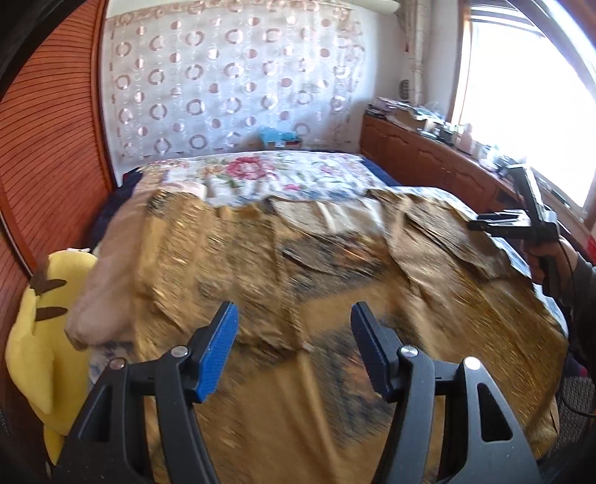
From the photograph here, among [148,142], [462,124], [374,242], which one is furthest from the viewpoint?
[148,142]

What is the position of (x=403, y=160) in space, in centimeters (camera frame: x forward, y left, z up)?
(161.4, -86.4, 70.0)

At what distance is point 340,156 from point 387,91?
124.9cm

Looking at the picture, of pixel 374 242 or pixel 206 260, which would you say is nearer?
pixel 206 260

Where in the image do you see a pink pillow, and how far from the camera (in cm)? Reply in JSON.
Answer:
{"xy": [104, 283], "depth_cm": 15.9}

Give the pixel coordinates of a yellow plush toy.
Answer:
(41, 335)

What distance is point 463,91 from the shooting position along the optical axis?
3.908ft

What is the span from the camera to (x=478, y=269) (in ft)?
0.841

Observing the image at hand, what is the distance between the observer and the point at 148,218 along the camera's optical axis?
7.81 inches

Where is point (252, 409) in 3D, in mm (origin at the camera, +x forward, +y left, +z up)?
(132, 31, -116)

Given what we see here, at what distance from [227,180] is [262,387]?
97.0 cm

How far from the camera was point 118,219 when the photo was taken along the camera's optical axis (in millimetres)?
238

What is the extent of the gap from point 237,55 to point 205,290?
1935 millimetres

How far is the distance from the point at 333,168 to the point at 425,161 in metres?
0.781

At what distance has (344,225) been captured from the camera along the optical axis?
31.2 cm

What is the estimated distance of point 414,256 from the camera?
26.9 centimetres

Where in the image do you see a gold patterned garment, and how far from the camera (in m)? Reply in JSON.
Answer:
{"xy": [335, 335], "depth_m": 0.185}

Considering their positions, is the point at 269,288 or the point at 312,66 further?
the point at 312,66

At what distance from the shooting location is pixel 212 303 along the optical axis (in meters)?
0.184

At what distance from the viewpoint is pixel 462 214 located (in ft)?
1.219
